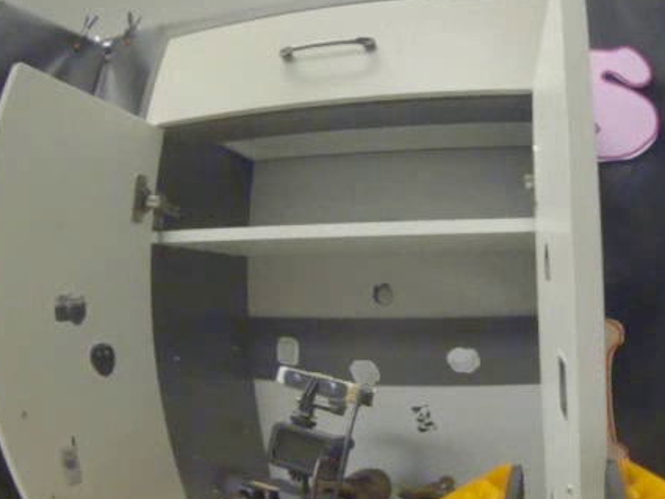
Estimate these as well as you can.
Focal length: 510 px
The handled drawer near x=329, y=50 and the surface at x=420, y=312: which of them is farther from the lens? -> It would be the surface at x=420, y=312.
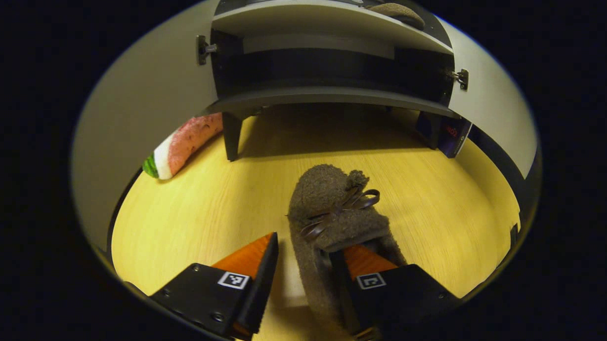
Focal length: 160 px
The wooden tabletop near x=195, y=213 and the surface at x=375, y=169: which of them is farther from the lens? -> It would be the surface at x=375, y=169.
